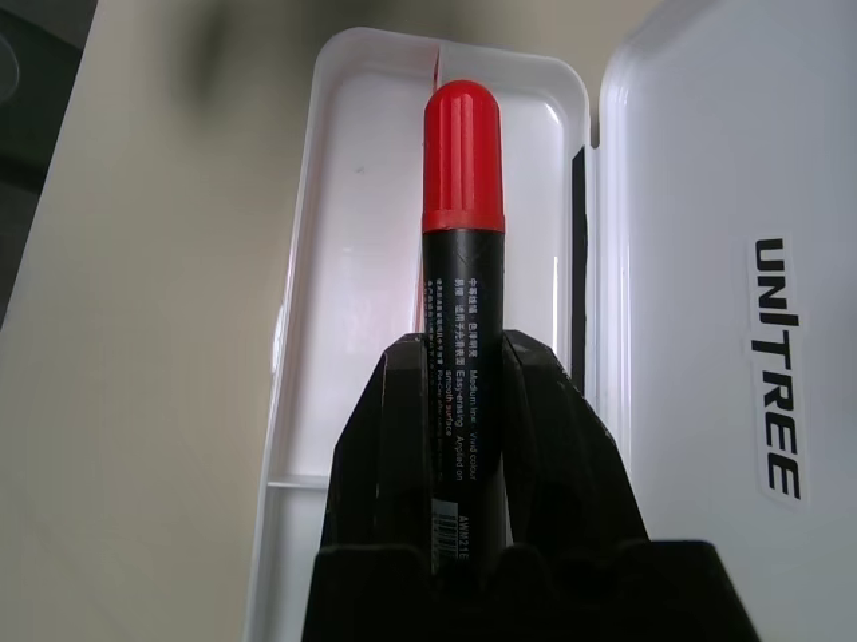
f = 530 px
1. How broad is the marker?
~1.6 cm
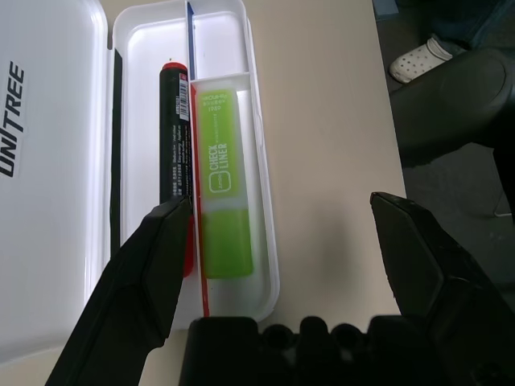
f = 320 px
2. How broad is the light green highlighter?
~2.3 cm
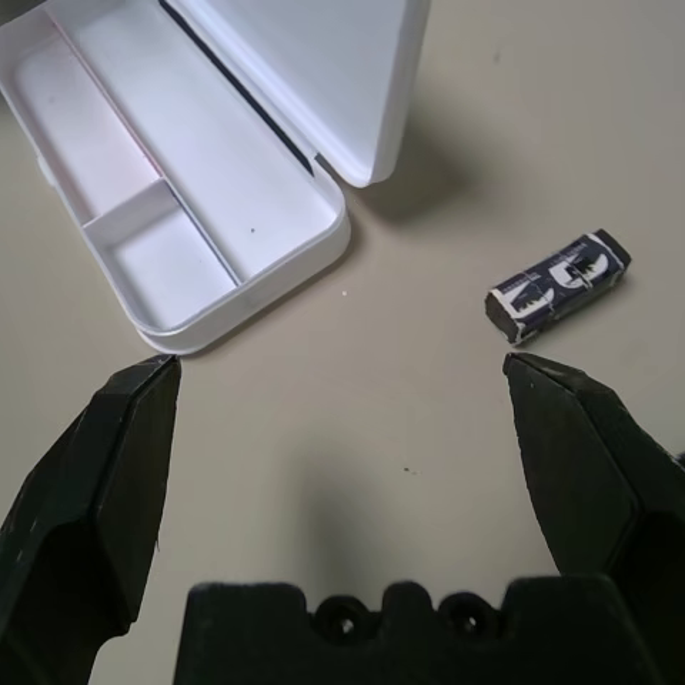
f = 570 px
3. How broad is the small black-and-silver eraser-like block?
~1.8 cm
